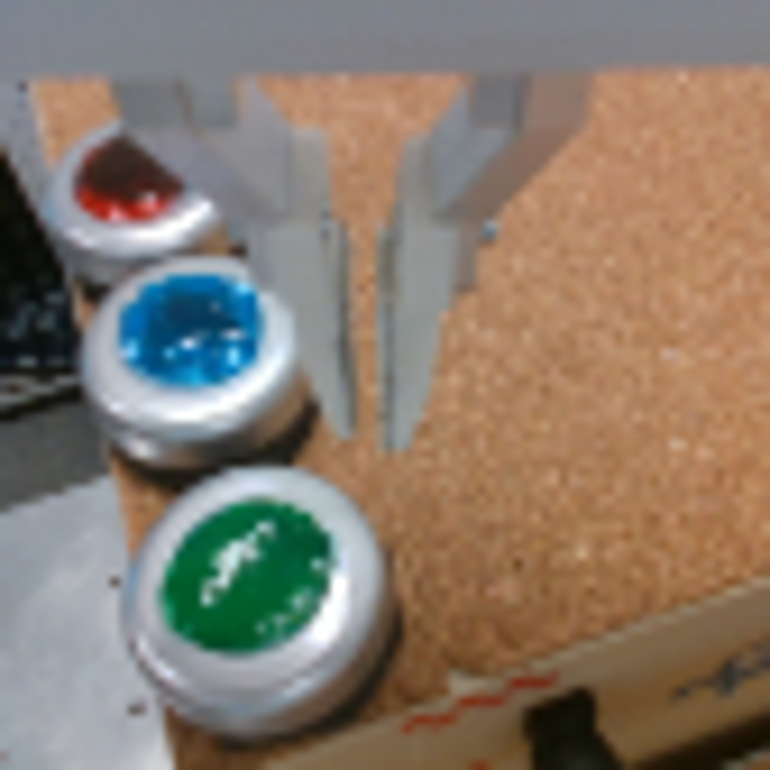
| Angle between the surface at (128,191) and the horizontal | 8 degrees |
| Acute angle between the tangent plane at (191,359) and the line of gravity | 78 degrees |
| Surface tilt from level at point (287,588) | 14 degrees |
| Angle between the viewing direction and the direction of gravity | 35 degrees |
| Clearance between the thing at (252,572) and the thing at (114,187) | 11.2 cm |
